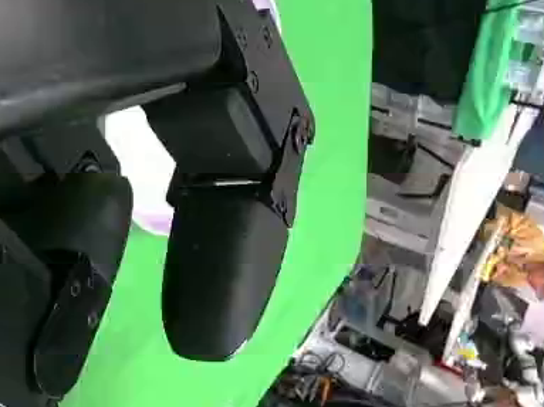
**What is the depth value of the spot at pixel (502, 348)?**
The spot at pixel (502, 348) sits 277.7 cm from the camera.

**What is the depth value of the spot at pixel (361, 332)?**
The spot at pixel (361, 332) sits 300.9 cm from the camera.

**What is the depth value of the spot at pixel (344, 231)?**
The spot at pixel (344, 231) sits 85.3 cm from the camera.

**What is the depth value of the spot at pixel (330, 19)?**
The spot at pixel (330, 19) sits 58.1 cm from the camera.

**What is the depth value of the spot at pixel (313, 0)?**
The spot at pixel (313, 0) sits 53.8 cm from the camera.

